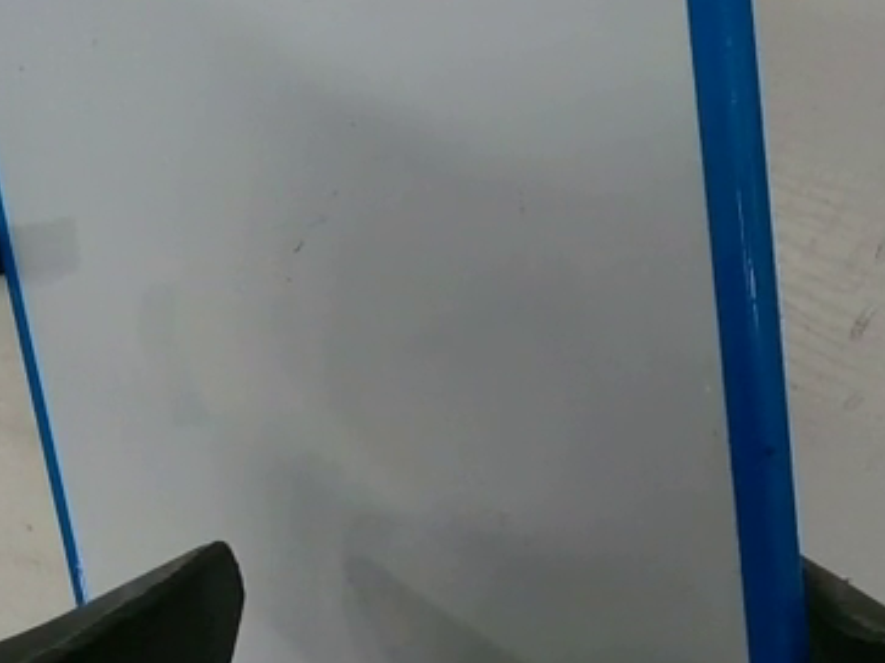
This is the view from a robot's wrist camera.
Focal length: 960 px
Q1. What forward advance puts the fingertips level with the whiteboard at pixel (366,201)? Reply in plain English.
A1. Measured along the approach axis, the fingertips are short of the whiteboard at pixel (366,201) by 4.2cm.

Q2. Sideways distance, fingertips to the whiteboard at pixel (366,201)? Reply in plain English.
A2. Taken left-right from the claw, the whiteboard at pixel (366,201) is located 2.0cm left.

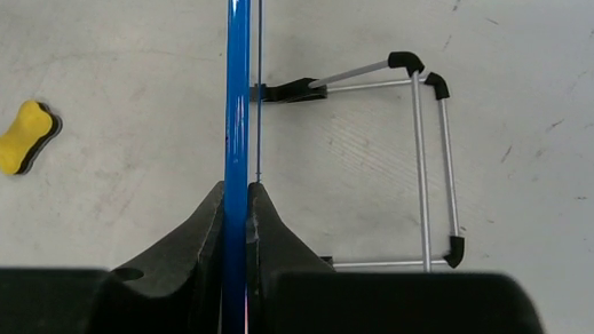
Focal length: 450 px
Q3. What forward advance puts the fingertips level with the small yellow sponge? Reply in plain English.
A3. Measured along the approach axis, the fingertips are short of the small yellow sponge by 19.7cm.

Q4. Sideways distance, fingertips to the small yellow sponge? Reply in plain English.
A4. Taken left-right from the claw, the small yellow sponge is located 20.6cm left.

